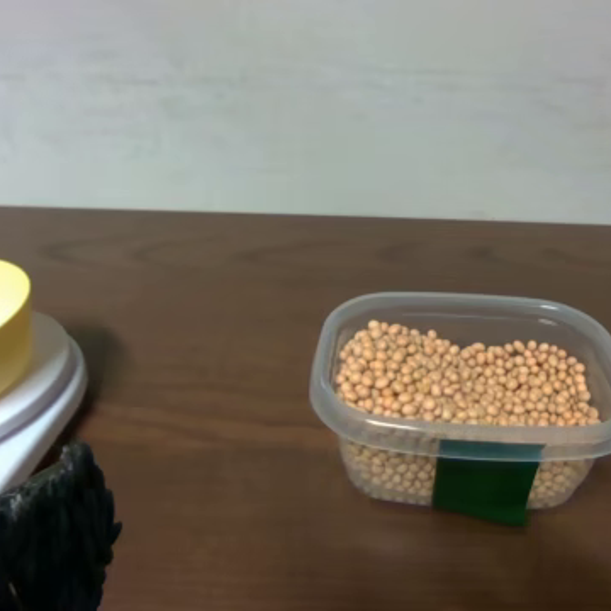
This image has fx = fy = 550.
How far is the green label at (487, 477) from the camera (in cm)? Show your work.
Physical size ≈ 4.8 cm
Edge pixels: (437, 467), (530, 486)
Size in the image = √((530 − 437)² + (486 − 467)²) = 95 px
Distance from the camera = focal length × physical size ÷ size in the image = 550 × 4.8 ÷ 95 = 27.8 cm
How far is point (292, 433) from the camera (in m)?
0.341
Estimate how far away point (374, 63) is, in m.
0.539
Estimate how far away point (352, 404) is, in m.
0.268
